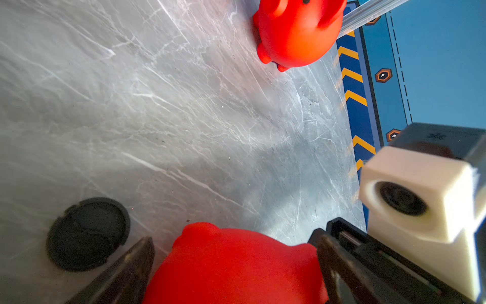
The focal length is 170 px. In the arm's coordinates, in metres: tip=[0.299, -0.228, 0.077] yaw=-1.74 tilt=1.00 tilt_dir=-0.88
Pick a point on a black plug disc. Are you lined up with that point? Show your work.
Black plug disc: pixel (88, 234)
Going straight down, the gripper lands at: (237, 245)
Offset right in the image: about -0.059 m
Offset up in the image: about 0.005 m
Image right, in the arm's axes = (cos(yaw), sin(yaw)) = (cos(-1.74), sin(-1.74)) = (-0.168, -0.986)
Image up, in the arm's axes = (-sin(yaw), cos(yaw)) = (0.986, -0.168)
Move = offset right * image right + offset up * image up = -0.059 * (-0.168, -0.986) + 0.005 * (0.986, -0.168) = (0.015, 0.057) m
Target = tip + move = (0.299, -0.228) + (0.015, 0.057) = (0.314, -0.171) m
Distance to move = sqrt(0.015^2 + 0.057^2) = 0.059 m
Lined up (within 0.02 m)? 0.059 >= 0.02, so no
